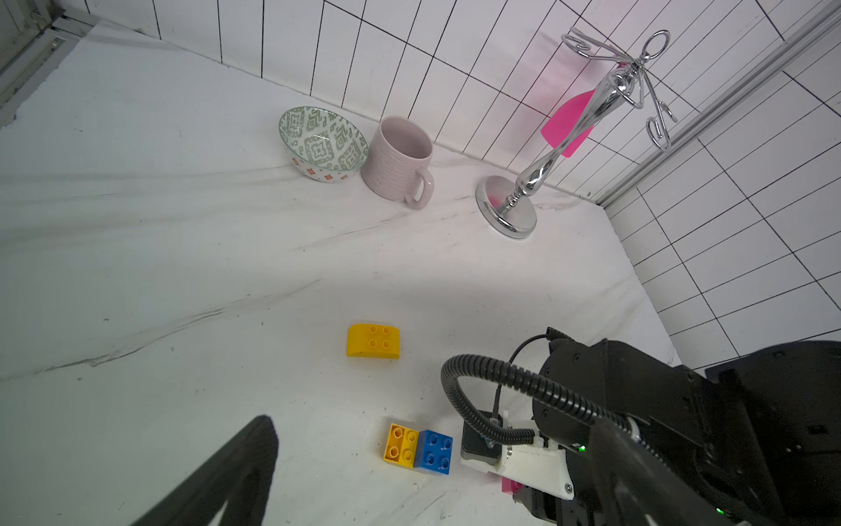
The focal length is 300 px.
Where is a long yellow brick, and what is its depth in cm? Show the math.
Pixel: (373, 342)
Opposite edges: (348, 339), (399, 342)
Size in the image = √((399 - 348)² + (342 - 339)²) = 51 px
Actual size ≈ 6.0 cm
Distance from the camera = focal length · actual size / size in the image = 300 · 6.0 / 51 = 35.3 cm
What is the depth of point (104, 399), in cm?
22.9
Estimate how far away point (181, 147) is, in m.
0.353
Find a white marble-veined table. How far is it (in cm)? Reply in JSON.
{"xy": [182, 272], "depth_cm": 29.3}
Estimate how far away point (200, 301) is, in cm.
28.9
